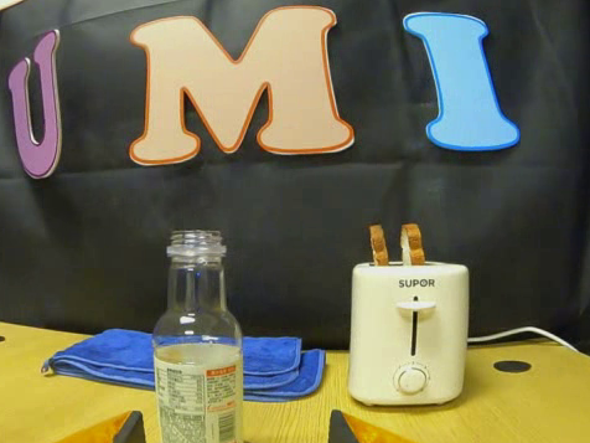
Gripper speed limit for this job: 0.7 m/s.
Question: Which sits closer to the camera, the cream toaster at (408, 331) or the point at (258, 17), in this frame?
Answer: The cream toaster at (408, 331) is nearer the lens.

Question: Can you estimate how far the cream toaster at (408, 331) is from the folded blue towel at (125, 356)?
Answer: It comes to 15.1in.

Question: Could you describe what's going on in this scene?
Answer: A light wooden table holds an open clear bottle, a folded blue towel and a white toaster with two slices of bread sticking out of the top. Behind it is a black backdrop with large colourful letters on it. The tips of a gripper show at the bottom edge.

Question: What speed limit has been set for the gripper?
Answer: 0.7 m/s

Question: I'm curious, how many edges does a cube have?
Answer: 12 edges

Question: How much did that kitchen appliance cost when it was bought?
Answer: I can't tell its price from a photo.

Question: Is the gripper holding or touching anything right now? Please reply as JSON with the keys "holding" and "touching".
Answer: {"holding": null, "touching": null}

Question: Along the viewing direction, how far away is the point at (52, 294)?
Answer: Maybe 27.0in.

